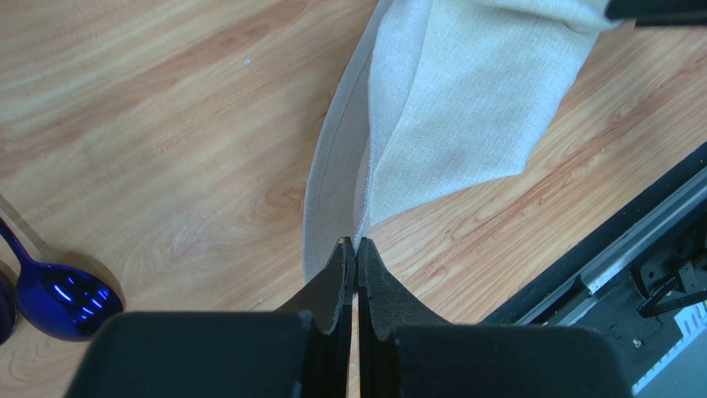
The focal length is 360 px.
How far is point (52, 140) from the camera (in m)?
0.196
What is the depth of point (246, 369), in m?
0.030
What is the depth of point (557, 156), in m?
0.293
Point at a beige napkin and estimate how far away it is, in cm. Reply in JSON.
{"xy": [465, 65], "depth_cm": 25.5}
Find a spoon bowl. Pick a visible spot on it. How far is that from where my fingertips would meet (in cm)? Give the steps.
Where the fingertips would meet: at (356, 248), depth ≈ 14.9 cm
Spoon bowl: at (67, 300), depth ≈ 19.3 cm
Forward = object depth - fingertip depth = 19.3 - 14.9 = 4.4 cm
Right of the fingertips ≈ -15.7 cm
Down from the fingertips ≈ 3.4 cm
Total distance = √(forward² + right² + down²) = √(4.4² + (-15.7)² + 3.4²) = 16.7 cm
